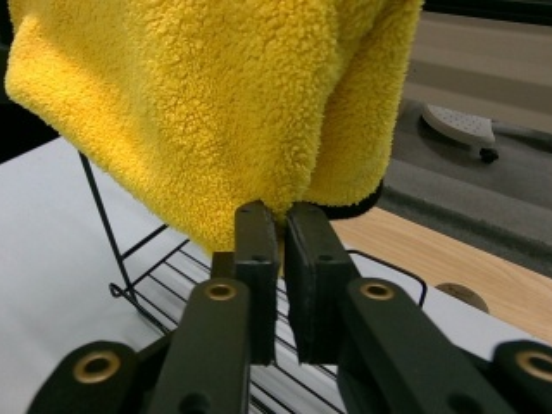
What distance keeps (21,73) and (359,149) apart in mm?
139

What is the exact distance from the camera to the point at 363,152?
0.131 meters

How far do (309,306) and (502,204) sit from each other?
61.73 inches

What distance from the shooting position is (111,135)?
14.8 cm

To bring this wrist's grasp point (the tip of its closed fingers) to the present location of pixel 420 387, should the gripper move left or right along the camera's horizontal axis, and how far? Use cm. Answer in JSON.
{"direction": "right", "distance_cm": 1.9}

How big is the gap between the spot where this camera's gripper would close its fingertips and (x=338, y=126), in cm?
4.3

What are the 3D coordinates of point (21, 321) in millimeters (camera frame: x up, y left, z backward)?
(-98, 218, -301)

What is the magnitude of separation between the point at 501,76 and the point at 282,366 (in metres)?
1.223

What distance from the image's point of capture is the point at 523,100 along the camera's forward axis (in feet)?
3.857

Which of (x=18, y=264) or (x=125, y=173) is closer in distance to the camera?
(x=125, y=173)

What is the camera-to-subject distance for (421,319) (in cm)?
6.4

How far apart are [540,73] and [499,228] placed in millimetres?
499

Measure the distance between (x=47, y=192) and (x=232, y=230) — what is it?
1.334 ft

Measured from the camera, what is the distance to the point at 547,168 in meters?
1.601

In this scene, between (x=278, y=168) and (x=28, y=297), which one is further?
(x=28, y=297)

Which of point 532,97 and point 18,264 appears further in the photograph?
point 532,97

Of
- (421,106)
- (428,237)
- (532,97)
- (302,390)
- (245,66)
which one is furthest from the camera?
(421,106)

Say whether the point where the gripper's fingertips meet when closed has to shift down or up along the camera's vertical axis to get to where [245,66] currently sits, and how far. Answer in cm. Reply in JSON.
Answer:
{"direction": "up", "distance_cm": 4.9}

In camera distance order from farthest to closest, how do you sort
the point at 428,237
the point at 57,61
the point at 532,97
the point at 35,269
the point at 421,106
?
the point at 421,106
the point at 532,97
the point at 428,237
the point at 35,269
the point at 57,61

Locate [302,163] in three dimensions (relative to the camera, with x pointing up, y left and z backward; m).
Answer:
(0.014, -0.008, -0.123)

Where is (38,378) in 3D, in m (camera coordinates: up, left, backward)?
(-0.129, 0.178, -0.266)

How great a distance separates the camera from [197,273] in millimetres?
348

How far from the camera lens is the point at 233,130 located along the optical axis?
125 mm

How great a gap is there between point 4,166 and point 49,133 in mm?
1359

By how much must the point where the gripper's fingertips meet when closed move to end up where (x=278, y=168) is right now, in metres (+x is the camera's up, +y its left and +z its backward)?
(0.018, -0.001, -0.004)

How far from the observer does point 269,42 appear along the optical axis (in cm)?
10.5

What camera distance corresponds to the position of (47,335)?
293mm
